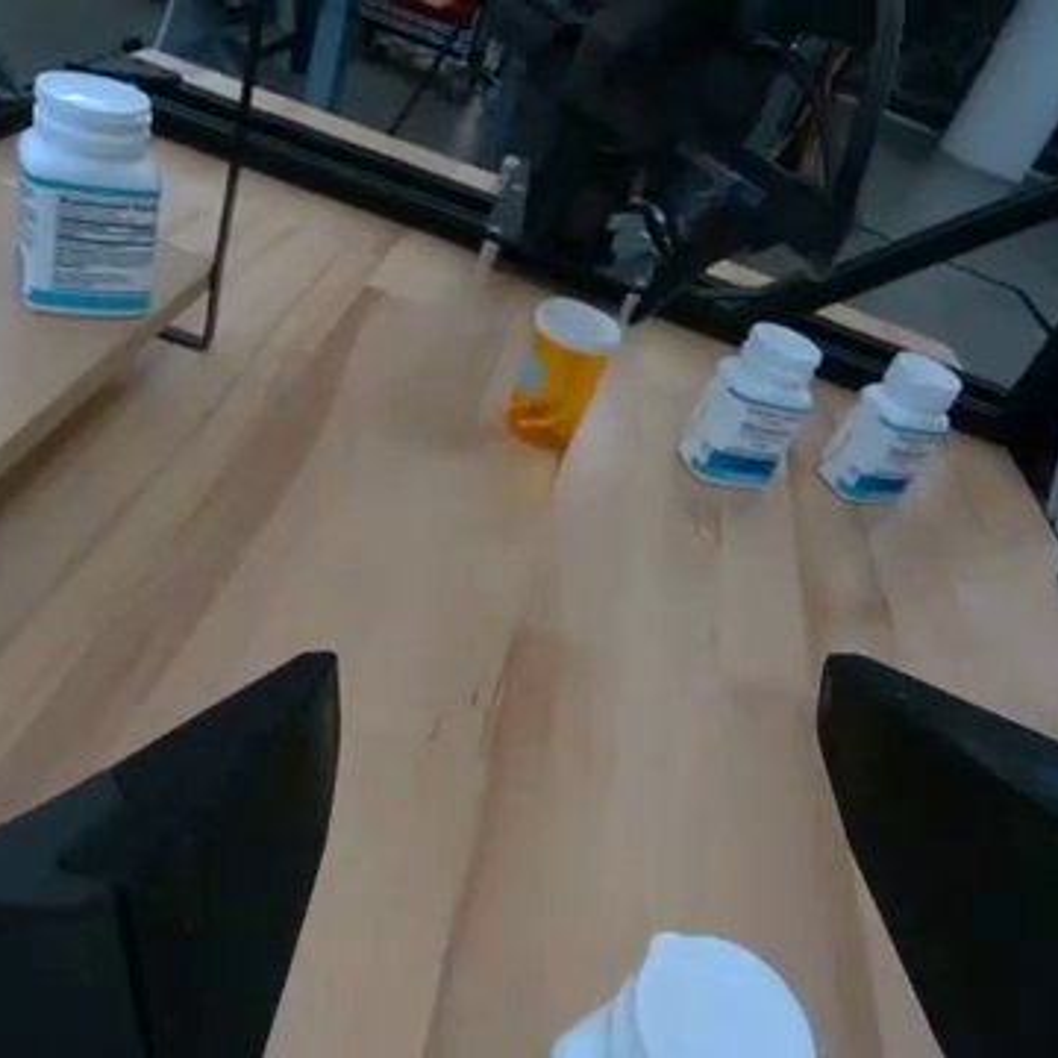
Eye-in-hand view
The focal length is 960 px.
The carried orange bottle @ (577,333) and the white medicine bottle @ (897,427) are 8 in apart.
